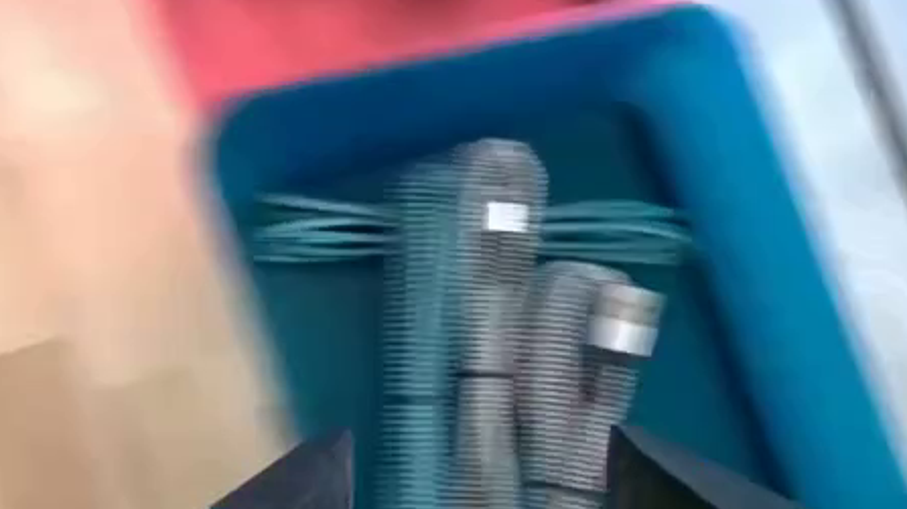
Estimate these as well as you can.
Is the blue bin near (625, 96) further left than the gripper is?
no
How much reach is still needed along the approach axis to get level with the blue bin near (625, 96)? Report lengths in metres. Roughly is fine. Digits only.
0.18
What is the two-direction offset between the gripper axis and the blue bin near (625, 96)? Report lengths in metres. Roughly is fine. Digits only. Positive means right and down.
(0.07, -0.05)
